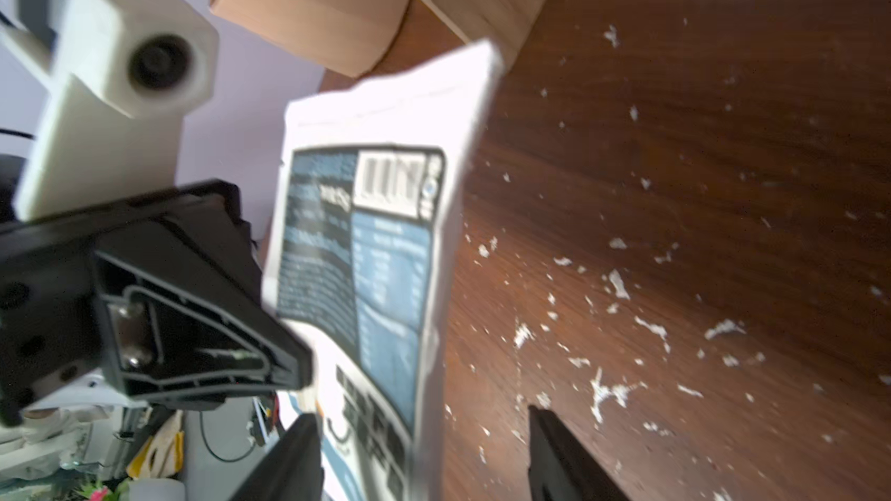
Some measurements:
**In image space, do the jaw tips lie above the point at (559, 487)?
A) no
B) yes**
B) yes

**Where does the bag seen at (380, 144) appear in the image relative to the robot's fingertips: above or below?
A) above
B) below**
A) above

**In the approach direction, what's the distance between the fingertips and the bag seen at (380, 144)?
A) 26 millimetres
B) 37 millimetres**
A) 26 millimetres

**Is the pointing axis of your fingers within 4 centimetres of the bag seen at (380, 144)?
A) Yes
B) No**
B) No

